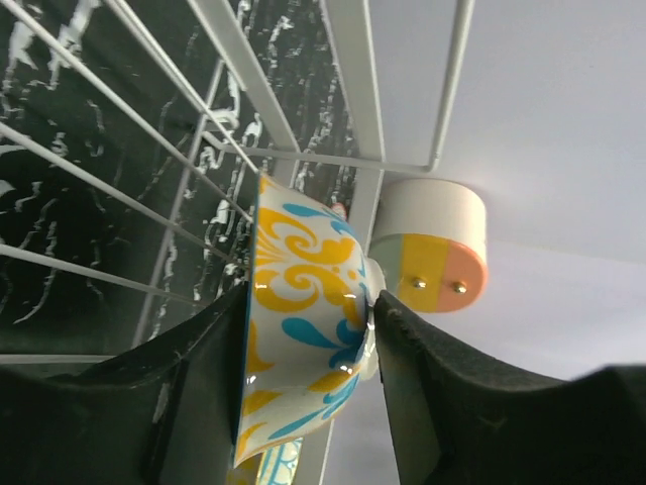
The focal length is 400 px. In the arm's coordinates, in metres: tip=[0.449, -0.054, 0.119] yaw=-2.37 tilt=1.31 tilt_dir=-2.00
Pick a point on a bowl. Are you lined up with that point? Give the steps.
Bowl: pixel (315, 287)
Where the gripper would land if it went straight down: (90, 255)
Gap right in the image ≈ -0.019 m, after correcting for the viewing angle (in raw pixels, the point is right of the landing spot)
Gap up in the image ≈ 0.019 m, after correcting for the viewing angle (in raw pixels, the point is below the landing spot)
Image right, in the arm's axes = (cos(yaw), sin(yaw)) = (cos(-2.37), sin(-2.37)) = (-0.717, -0.697)
Image up, in the arm's axes = (-sin(yaw), cos(yaw)) = (0.697, -0.717)
Move = gap right × image right + gap up × image up = -0.019 × (-0.717, -0.697) + 0.019 × (0.697, -0.717) = (0.027, 0.000) m
Target = tip + move = (0.449, -0.054) + (0.027, 0.000) = (0.476, -0.054) m
Distance to move = √(0.027² + 0.000²) = 0.027 m
Lined up (within 0.02 m)? 0.027 ≥ 0.02, so no
